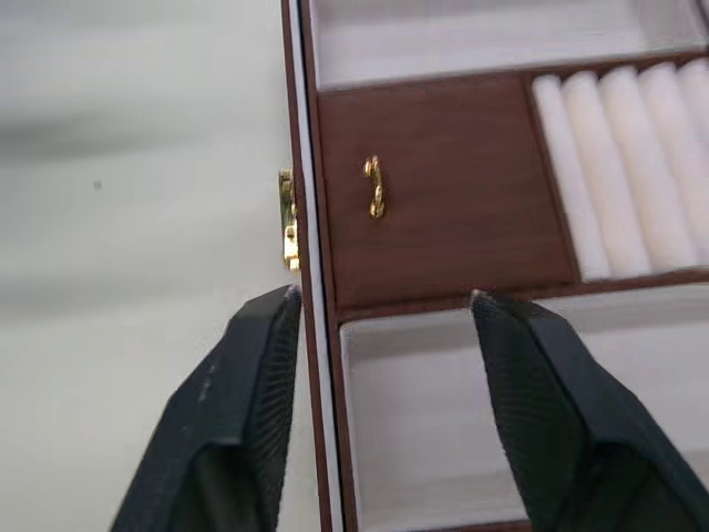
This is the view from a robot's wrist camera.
which nearer pixel [226, 376] vs pixel [677, 130]: pixel [226, 376]
lens-to-pixel [425, 24] distance: 0.206 m
which farther pixel [459, 19] vs pixel [536, 100]: pixel [459, 19]
pixel [507, 114] z-depth: 0.157 m
pixel [702, 65] range from camera: 0.166 m
